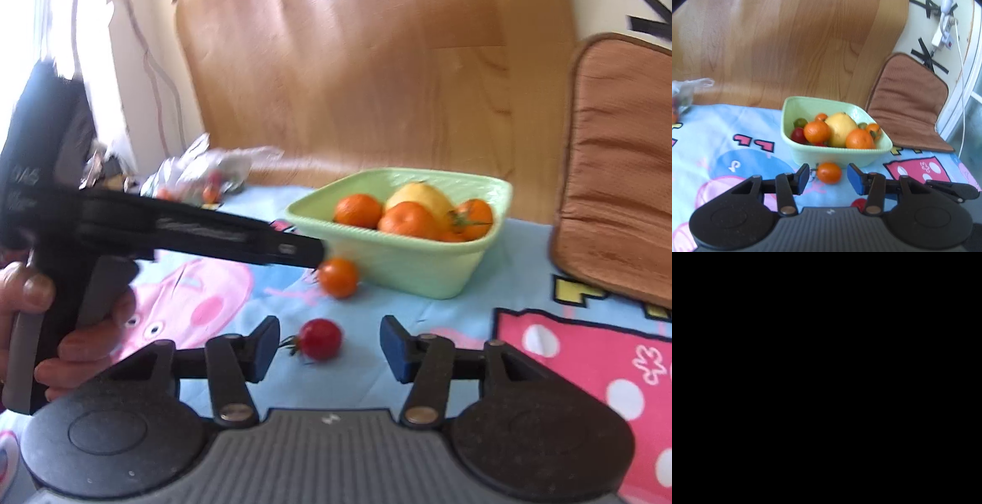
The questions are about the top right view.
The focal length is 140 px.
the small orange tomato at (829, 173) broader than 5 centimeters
no
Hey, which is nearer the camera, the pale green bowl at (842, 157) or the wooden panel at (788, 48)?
pale green bowl
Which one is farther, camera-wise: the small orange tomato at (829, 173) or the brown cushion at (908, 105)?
brown cushion
